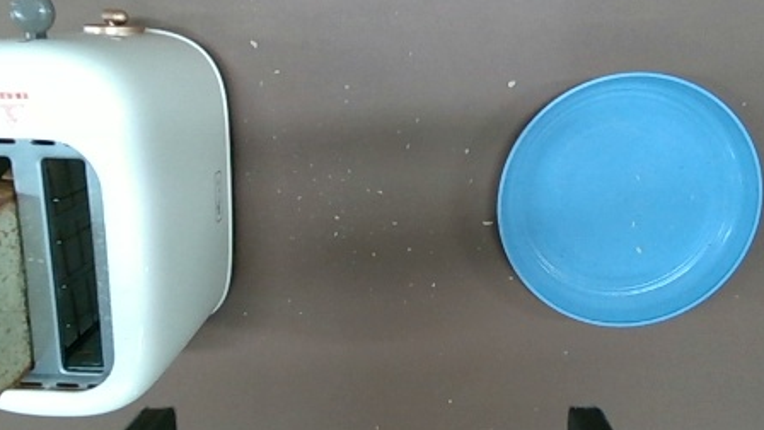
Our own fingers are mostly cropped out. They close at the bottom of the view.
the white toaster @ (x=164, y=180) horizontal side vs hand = Left
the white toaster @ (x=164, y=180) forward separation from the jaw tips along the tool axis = 22.7 centimetres
